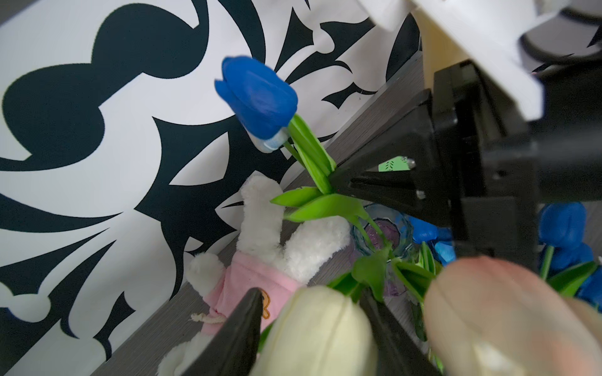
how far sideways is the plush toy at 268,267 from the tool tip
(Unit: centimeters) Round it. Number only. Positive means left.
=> +5
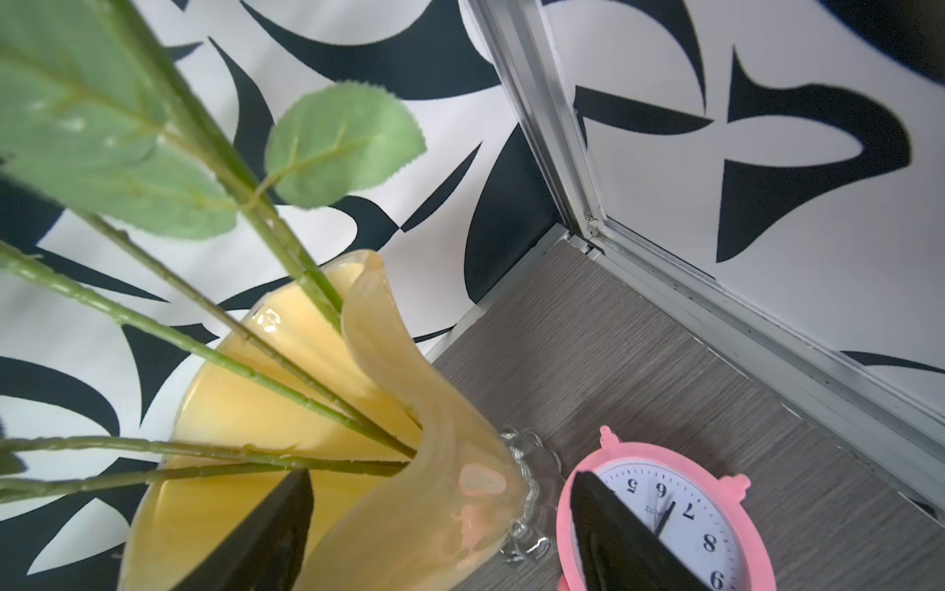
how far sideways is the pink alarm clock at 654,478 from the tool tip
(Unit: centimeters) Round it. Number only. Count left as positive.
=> -12
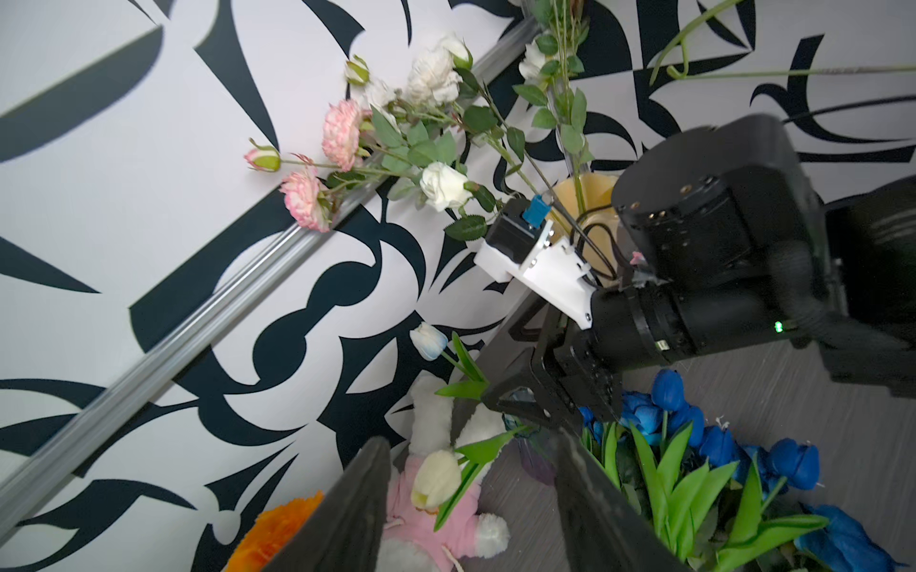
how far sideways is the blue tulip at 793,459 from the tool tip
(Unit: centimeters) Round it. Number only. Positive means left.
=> -32
